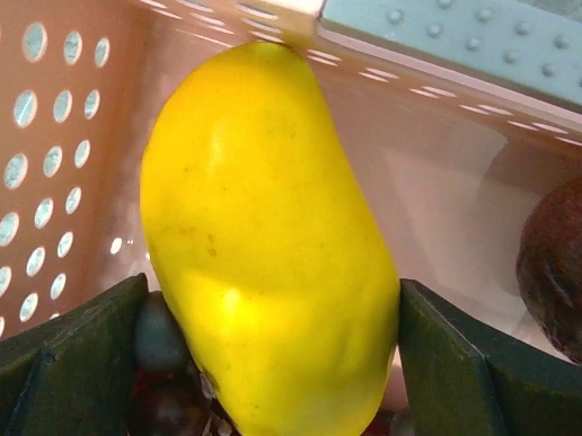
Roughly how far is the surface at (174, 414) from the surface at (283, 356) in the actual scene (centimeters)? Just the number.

3.8

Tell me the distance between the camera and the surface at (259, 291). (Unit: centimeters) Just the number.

11.2

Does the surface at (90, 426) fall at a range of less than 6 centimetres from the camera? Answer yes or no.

no

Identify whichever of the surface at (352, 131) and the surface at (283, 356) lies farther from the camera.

surface at (352, 131)

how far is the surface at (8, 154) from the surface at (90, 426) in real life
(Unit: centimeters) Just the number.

6.1

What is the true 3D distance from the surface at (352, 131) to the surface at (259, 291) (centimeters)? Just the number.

7.0

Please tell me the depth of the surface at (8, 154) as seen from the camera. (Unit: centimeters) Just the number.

10.6

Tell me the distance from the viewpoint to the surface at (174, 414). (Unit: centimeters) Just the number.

13.0

